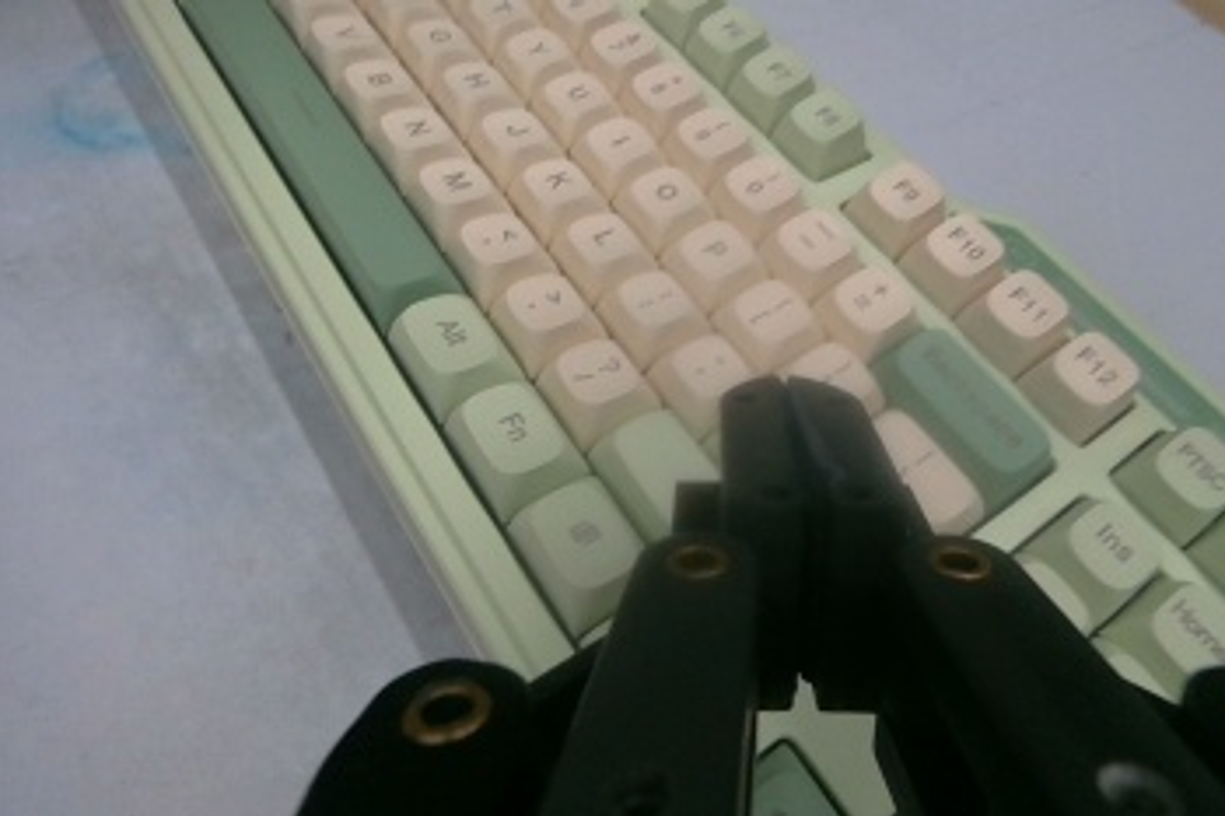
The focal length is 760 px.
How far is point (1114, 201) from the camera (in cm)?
25.0
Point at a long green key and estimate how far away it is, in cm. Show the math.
Location: (960, 418)
Edge pixels: (904, 345), (1031, 486)
Size in pixels = sqrt((1031 - 904)^2 + (486 - 345)^2) = 190 px
Real size ≈ 3.6 cm
Depth = focal length * real size / size in pixels = 760 * 3.6 / 190 = 14.4 cm
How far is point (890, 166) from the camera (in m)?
0.186
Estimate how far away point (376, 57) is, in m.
0.178
